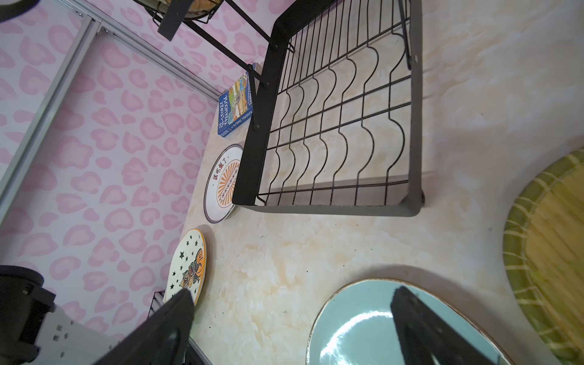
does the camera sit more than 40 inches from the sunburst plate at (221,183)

No.

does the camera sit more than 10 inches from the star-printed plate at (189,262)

Yes.

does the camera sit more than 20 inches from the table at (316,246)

No.

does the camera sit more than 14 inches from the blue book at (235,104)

Yes.

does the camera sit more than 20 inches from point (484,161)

No.

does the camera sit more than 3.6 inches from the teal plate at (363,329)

Yes.

